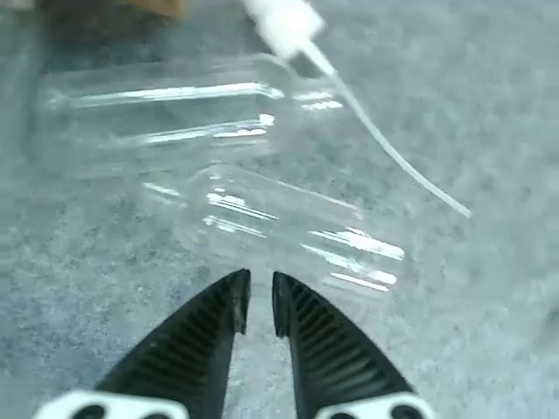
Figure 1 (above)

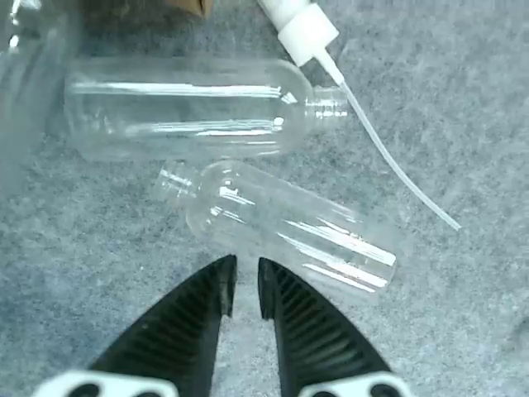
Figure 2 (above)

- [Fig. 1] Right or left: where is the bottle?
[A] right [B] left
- [B]
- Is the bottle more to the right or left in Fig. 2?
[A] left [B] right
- [A]
